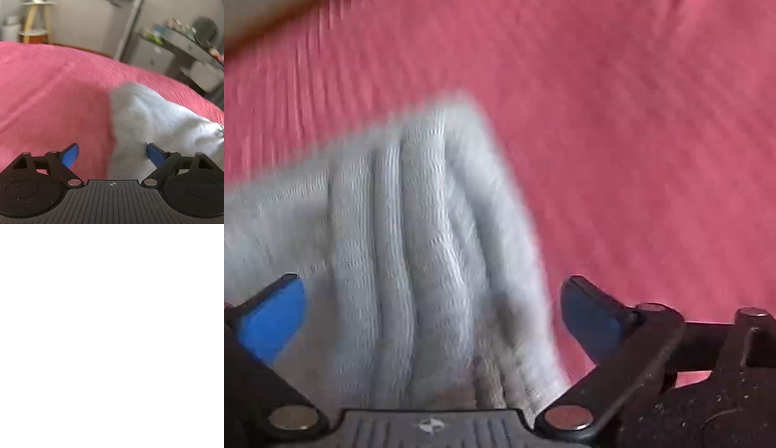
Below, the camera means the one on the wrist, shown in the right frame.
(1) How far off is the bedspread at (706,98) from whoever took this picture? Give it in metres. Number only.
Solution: 0.246
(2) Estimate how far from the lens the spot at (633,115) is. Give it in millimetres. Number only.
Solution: 256
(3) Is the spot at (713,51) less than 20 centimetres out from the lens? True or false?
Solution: false
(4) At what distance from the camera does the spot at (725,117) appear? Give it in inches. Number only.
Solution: 9.3
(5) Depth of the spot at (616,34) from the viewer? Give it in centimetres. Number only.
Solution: 29.5
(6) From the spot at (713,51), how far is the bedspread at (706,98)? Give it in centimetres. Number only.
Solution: 4.4
